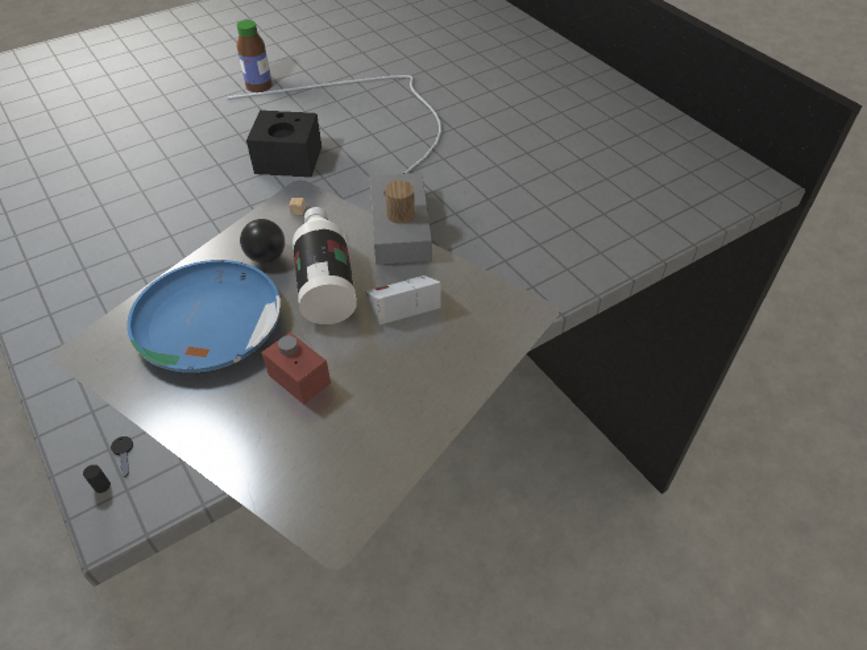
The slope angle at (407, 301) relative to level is 90°.
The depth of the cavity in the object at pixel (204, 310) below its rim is 0.7 inches.
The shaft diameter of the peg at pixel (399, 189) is 1.5 inches.
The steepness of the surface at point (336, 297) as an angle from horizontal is 90°.
